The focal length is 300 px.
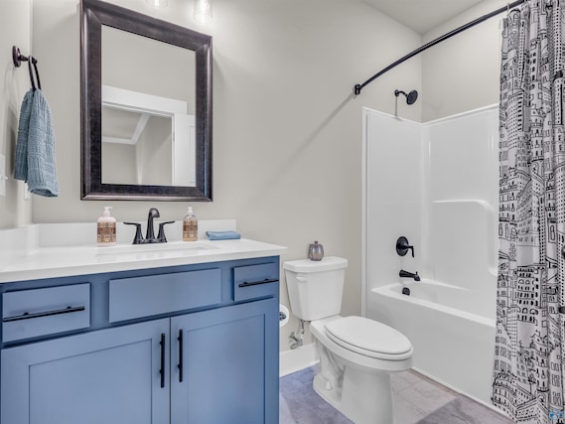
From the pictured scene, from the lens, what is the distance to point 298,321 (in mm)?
2062

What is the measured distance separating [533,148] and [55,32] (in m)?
2.15

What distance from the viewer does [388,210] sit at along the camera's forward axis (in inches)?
100

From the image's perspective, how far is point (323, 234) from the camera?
221cm

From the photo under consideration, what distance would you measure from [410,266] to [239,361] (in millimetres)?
1954

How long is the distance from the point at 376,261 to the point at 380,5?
6.88ft

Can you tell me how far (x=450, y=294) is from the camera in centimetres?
249

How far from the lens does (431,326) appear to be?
6.64 ft

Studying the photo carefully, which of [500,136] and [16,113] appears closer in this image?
[16,113]

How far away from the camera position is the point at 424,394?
6.12 feet

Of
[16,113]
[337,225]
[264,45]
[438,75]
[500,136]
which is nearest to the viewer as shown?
[16,113]

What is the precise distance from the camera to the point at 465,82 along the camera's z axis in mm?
2606

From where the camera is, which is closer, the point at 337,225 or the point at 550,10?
the point at 550,10

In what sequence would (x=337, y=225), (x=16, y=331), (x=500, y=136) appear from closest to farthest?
(x=16, y=331)
(x=500, y=136)
(x=337, y=225)

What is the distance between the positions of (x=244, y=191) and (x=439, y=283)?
6.17ft

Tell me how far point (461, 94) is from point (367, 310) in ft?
6.53

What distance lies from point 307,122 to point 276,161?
392 mm

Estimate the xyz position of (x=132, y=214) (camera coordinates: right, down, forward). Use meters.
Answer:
(-0.77, 0.02, 1.51)

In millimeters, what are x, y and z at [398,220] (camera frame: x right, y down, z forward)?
(991, 77, 2607)

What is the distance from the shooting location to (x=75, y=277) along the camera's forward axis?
91 cm

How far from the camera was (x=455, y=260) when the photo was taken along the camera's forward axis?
8.32 ft

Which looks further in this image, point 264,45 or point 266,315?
point 264,45

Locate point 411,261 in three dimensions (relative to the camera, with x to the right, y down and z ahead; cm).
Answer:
(114, 44, 269)
